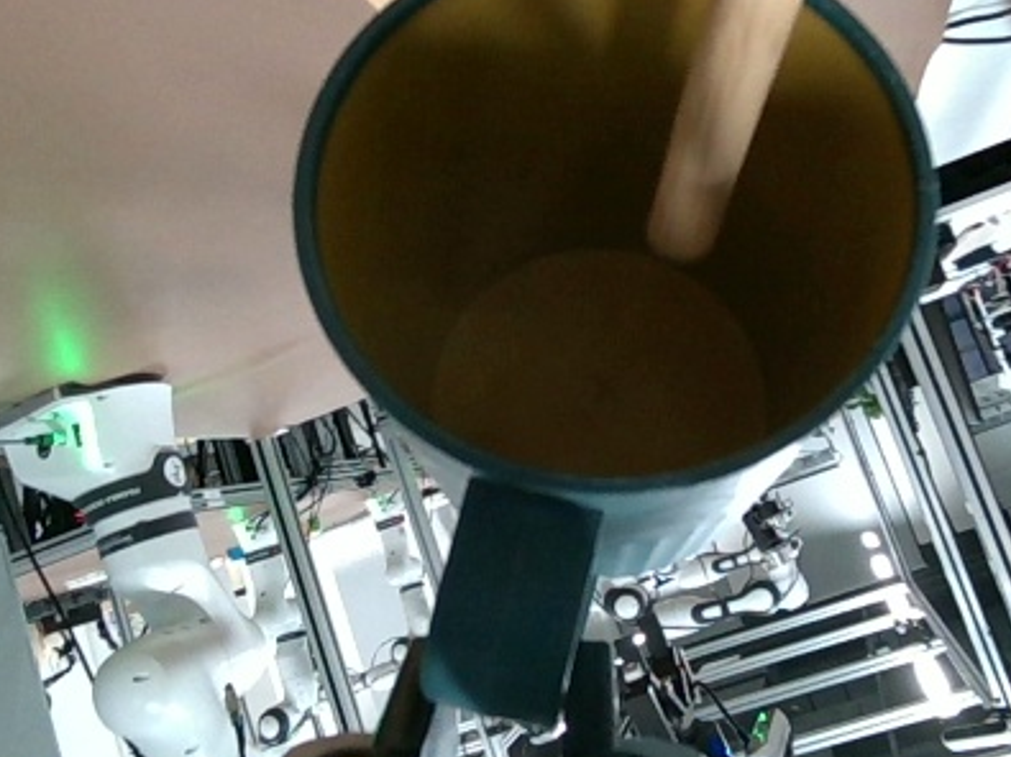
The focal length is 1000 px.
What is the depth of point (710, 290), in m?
0.191
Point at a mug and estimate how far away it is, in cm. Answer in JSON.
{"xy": [600, 397], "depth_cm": 18.6}
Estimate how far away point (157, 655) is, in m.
1.056
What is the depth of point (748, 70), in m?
0.119
